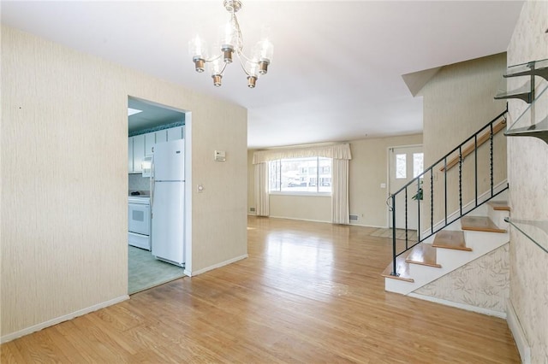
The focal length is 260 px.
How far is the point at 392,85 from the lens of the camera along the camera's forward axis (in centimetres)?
300

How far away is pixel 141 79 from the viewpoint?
2709 mm

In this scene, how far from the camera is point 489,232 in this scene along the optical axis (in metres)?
2.26

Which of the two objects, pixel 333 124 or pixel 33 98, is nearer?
pixel 33 98

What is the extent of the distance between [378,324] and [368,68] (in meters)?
2.33

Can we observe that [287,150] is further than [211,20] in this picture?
Yes

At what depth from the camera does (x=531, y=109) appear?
5.24 ft

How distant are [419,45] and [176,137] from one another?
346 cm

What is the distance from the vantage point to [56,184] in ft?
7.01

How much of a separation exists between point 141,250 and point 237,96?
3079 mm

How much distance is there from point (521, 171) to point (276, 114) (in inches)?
126

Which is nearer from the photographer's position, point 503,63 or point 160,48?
point 160,48

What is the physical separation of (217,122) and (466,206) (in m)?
3.29

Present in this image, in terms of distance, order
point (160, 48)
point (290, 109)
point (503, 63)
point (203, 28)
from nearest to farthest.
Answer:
point (203, 28)
point (160, 48)
point (503, 63)
point (290, 109)

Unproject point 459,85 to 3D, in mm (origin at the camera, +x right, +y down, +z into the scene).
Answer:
(2233, -1161, 3139)

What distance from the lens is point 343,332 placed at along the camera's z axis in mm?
2006

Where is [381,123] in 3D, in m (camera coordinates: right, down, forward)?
(2.05, -1.12, 4.97)

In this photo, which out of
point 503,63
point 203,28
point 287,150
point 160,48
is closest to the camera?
point 203,28

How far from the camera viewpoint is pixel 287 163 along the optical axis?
8.27 m

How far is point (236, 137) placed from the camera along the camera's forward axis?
3.84 metres

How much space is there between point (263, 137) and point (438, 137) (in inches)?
158

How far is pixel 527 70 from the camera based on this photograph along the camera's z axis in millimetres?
1181

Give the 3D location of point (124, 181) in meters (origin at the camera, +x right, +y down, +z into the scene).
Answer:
(-1.47, 0.00, 2.57)
